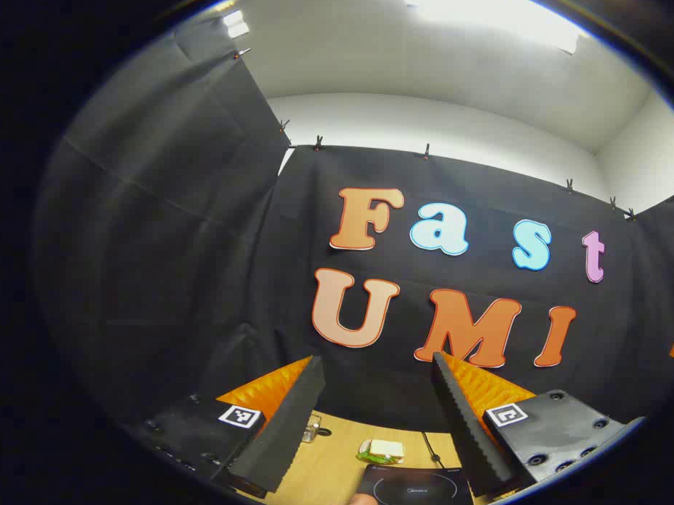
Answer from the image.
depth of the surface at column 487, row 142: 72.9 inches
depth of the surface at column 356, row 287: 33.6 inches
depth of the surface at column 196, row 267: 25.6 inches
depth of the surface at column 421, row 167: 38.8 inches
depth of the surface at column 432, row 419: 24.1 inches
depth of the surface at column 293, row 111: 106.9 inches
